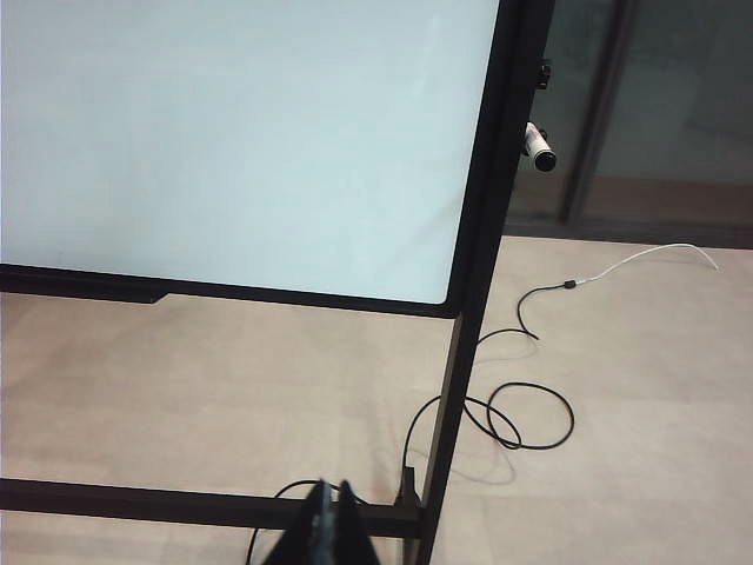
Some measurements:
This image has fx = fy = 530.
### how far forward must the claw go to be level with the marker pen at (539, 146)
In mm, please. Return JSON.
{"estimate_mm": 334}

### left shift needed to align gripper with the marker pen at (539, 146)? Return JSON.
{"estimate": false}

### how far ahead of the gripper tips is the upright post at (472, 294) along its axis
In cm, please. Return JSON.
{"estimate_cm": 36.2}

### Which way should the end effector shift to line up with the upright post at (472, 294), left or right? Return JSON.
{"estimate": "right"}

